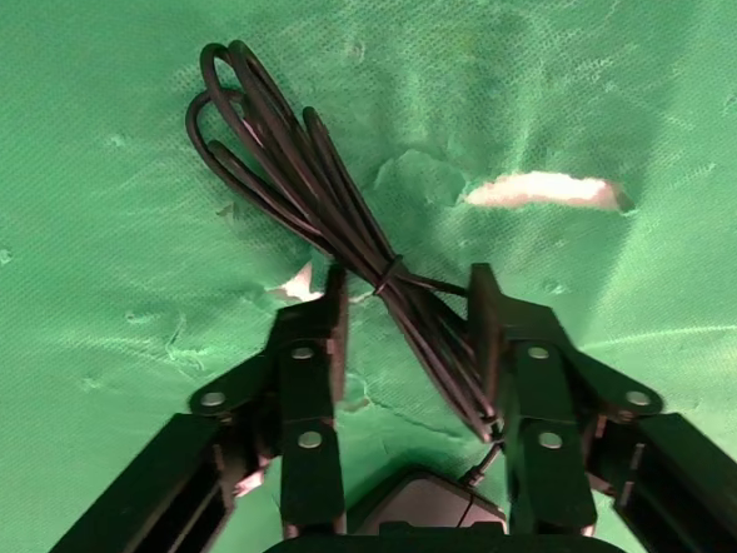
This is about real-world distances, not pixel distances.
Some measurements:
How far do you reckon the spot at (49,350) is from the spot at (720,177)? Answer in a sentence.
Going straight from the spot at (49,350) to the spot at (720,177) covers 7.9 in.

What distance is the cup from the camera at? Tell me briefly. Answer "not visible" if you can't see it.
not visible

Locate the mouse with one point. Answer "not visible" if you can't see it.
(429,506)

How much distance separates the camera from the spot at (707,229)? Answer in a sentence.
The range from the camera to the spot at (707,229) is 6.7 in.

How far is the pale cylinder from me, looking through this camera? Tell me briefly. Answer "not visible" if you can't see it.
not visible

